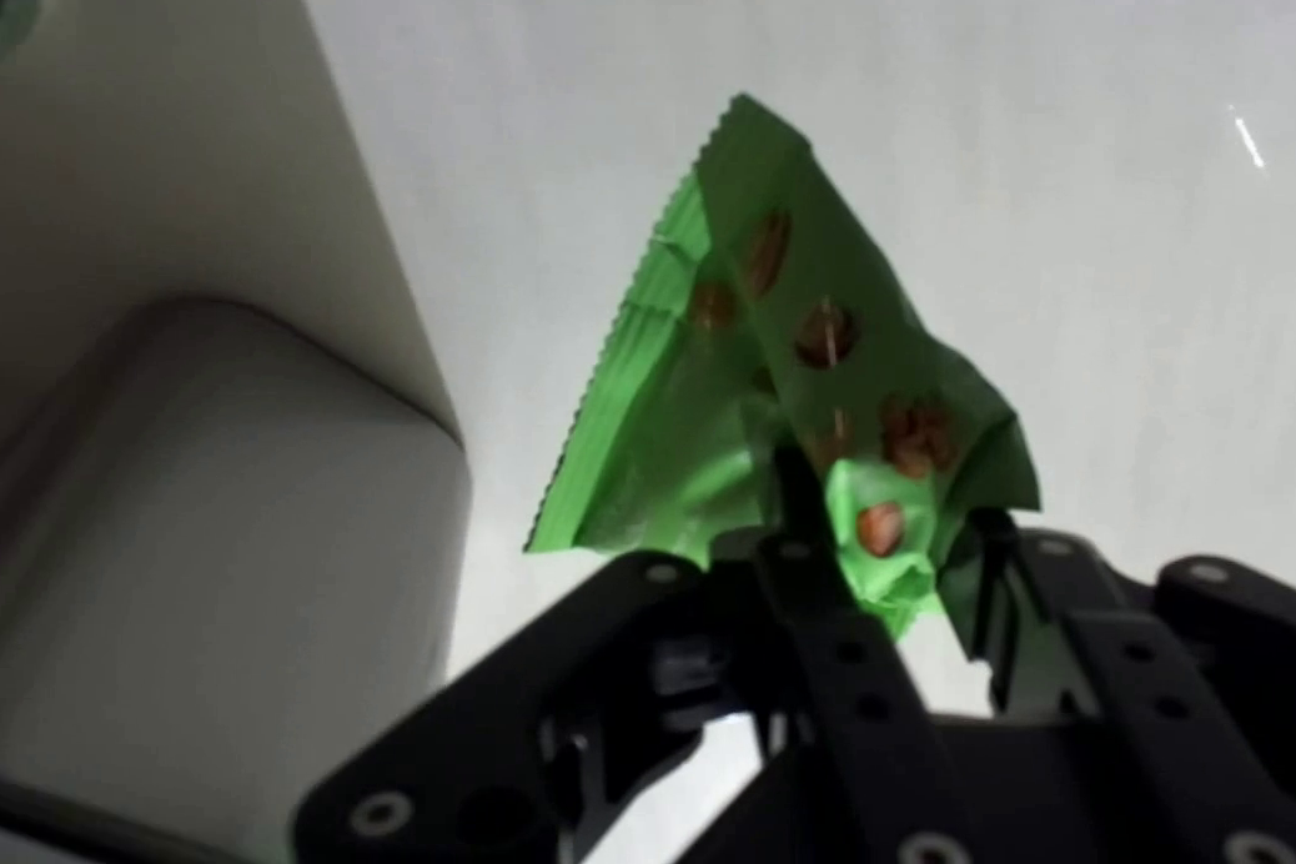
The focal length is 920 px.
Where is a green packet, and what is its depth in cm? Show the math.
Position in the image: (770, 350)
Endpoints: (617, 315), (1036, 485)
Apparent size = sqrt((1036 - 617)**2 + (485 - 315)**2) = 452 px
True size ~ 8.0 cm
Depth = focal length * true size / apparent size = 920 * 8.0 / 452 = 16.3 cm
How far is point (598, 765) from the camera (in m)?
0.106
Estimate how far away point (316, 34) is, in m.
0.239
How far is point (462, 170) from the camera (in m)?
0.262
